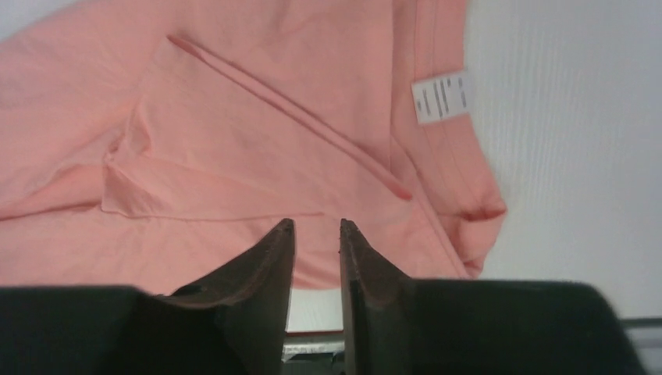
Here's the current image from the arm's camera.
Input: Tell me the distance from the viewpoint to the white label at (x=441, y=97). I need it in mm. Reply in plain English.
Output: The depth of the white label at (x=441, y=97) is 207 mm.
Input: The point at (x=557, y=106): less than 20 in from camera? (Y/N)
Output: Y
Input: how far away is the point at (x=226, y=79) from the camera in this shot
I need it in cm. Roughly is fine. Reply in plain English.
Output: In this image, the depth of the point at (x=226, y=79) is roughly 22 cm.
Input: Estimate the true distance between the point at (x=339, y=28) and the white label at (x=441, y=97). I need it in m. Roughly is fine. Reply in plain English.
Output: In the real scene, the point at (x=339, y=28) and the white label at (x=441, y=97) are separated by 0.08 m, point to point.
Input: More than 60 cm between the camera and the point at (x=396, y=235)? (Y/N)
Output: N
